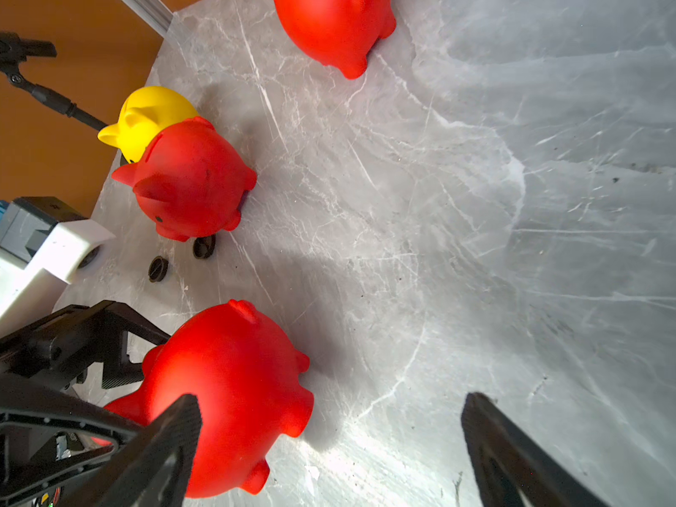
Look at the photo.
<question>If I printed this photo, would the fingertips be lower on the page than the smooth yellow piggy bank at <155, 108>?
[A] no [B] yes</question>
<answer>[B] yes</answer>
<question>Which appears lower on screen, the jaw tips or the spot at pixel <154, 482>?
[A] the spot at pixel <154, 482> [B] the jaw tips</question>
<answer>[A] the spot at pixel <154, 482></answer>
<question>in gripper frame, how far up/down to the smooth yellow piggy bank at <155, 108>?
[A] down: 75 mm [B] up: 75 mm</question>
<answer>[B] up: 75 mm</answer>
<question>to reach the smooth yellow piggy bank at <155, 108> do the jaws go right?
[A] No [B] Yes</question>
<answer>[A] No</answer>
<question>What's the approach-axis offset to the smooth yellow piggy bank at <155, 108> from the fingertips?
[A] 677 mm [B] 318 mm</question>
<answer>[B] 318 mm</answer>
